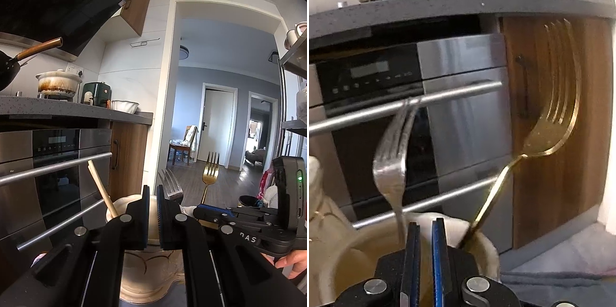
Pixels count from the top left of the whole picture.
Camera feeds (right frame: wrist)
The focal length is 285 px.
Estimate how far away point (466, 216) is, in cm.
64.3
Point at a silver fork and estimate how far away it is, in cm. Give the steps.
Pixel: (393, 161)
Edges: (372, 168), (405, 171)
Size in the image = sqrt((405 - 372)**2 + (171 - 168)**2) = 33 px
Real size ~ 1.8 cm
Depth = focal length * real size / size in the image = 285 * 1.8 / 33 = 15.5 cm
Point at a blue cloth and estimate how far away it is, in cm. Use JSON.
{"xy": [589, 294], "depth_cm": 18.8}
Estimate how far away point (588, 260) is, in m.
0.812
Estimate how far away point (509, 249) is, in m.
0.803
